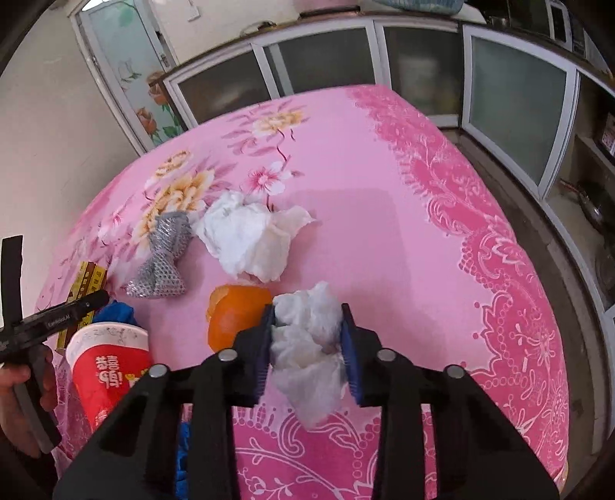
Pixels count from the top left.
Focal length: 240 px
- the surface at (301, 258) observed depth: 17.3 cm.
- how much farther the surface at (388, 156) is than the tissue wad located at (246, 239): 7.1 cm.
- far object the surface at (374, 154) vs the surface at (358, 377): The surface at (374, 154).
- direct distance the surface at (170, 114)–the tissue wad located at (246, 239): 221.6 cm.
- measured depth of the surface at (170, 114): 159.0 cm.
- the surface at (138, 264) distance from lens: 21.9 cm.
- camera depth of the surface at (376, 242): 16.6 cm.
